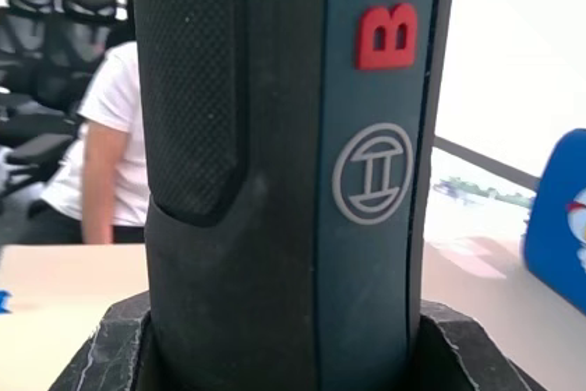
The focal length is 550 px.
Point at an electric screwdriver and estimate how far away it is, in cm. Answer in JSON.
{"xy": [296, 25], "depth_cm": 5.4}
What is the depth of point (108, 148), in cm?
115.5
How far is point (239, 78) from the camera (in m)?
0.056
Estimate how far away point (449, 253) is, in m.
0.738
